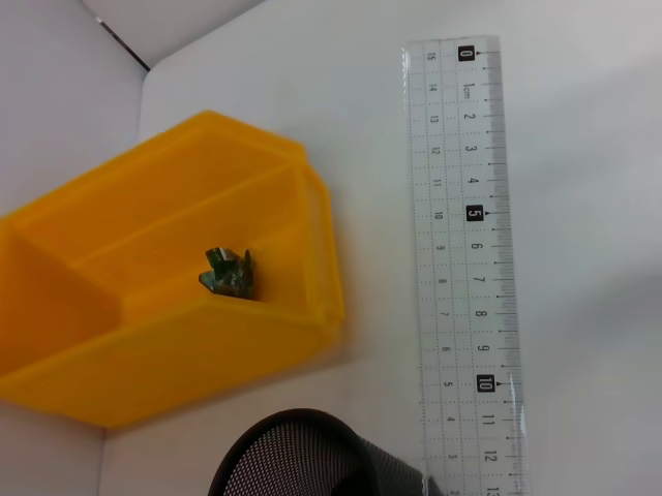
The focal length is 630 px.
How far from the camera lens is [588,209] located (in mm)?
367

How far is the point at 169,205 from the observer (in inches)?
17.28

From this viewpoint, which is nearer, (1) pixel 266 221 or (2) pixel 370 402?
(2) pixel 370 402

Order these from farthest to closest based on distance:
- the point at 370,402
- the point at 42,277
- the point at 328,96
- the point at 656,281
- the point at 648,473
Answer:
the point at 328,96 > the point at 42,277 > the point at 370,402 > the point at 656,281 > the point at 648,473

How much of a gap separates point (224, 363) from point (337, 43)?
31.6 cm

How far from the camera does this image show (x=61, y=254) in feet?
1.530

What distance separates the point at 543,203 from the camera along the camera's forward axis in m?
0.383

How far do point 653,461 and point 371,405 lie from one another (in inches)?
5.79

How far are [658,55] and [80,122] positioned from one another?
465mm

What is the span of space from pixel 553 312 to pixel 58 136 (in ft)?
1.388

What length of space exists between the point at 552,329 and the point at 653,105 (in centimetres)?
15.3

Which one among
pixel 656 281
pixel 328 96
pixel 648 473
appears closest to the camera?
pixel 648 473

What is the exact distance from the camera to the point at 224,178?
1.396 feet

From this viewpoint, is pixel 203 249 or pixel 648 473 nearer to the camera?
pixel 648 473

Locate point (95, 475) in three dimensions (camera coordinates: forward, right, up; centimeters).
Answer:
(44.4, -15.9, -15.7)

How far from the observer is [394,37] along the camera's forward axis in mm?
525

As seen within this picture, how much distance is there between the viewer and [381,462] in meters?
0.263

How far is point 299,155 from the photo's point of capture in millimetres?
417

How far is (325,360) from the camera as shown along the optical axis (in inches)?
15.89

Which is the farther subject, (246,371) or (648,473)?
(246,371)

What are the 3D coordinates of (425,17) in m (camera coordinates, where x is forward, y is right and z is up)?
(0.519, 0.083, 0.192)

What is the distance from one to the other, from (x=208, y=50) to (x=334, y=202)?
288mm

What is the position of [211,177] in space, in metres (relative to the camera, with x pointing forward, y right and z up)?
(0.423, -0.075, 0.049)
